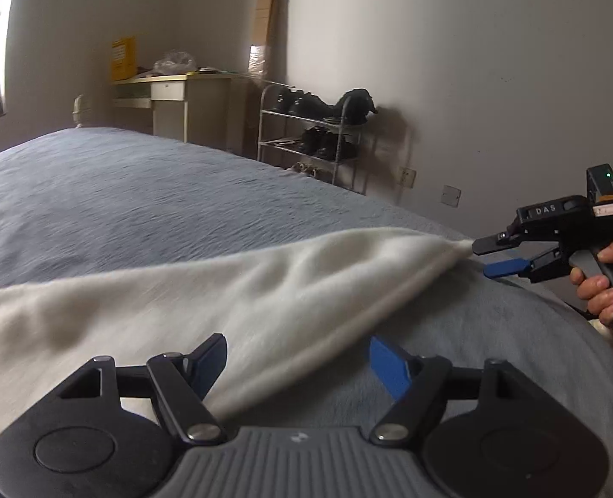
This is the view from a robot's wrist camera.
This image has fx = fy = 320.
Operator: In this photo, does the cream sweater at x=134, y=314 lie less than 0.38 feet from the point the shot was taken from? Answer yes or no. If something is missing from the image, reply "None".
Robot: no
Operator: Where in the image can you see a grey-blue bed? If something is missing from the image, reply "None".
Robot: x=125, y=195
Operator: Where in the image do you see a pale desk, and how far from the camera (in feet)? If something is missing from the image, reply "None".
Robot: x=177, y=101, 4.2 feet
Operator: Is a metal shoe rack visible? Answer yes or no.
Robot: yes
